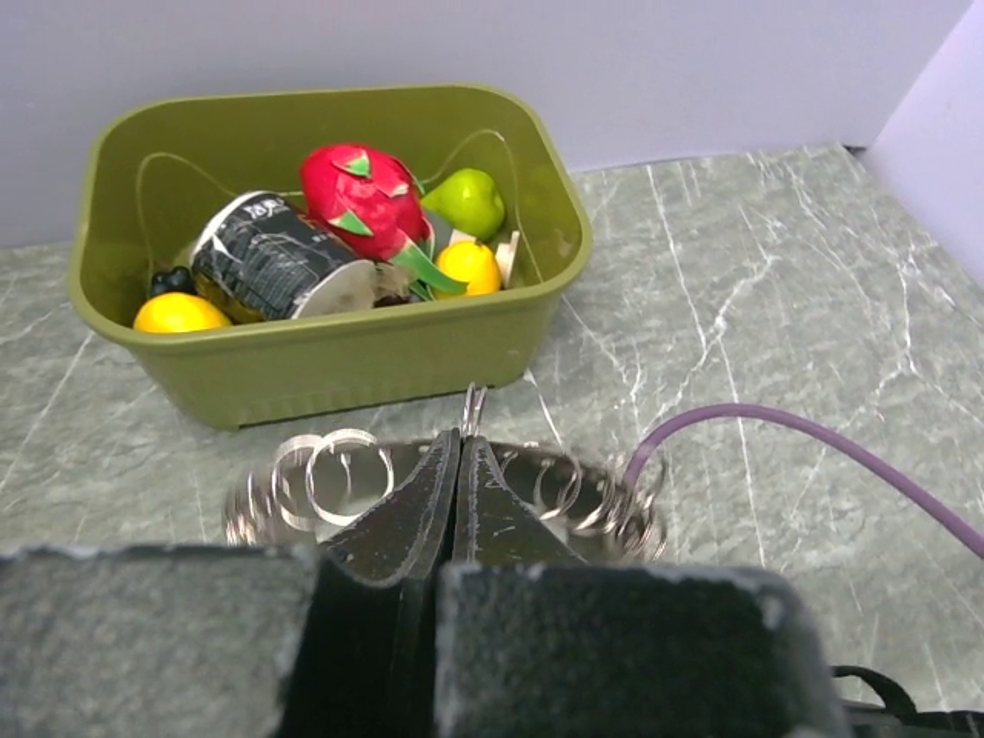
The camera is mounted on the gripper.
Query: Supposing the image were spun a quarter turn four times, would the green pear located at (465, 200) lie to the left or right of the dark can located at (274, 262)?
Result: right
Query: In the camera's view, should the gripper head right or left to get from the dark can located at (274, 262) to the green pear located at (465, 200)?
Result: right
